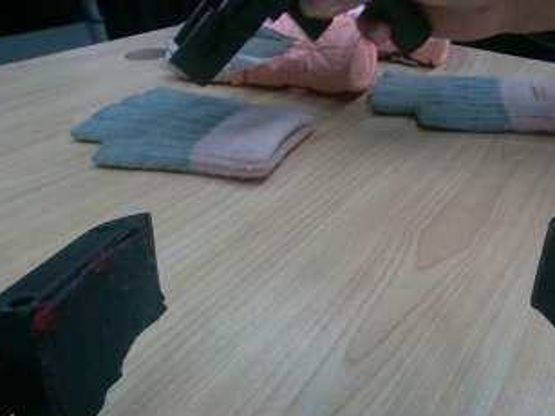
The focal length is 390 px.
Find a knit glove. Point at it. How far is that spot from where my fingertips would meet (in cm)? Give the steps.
Where the fingertips would meet: at (342, 243), depth: about 11.4 cm
Knit glove: at (172, 131), depth: about 26.2 cm
Forward = object depth - fingertip depth = 26.2 - 11.4 = 14.8 cm
Right of the fingertips: about -10.1 cm
Down from the fingertips: about -6.5 cm
Straight-line distance = sqrt(forward^2 + right^2 + down^2) = sqrt(14.8^2 + (-10.1)^2 + (-6.5)^2) = 19.1 cm
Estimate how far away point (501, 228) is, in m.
0.20
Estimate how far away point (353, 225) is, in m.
0.20
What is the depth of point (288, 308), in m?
0.16
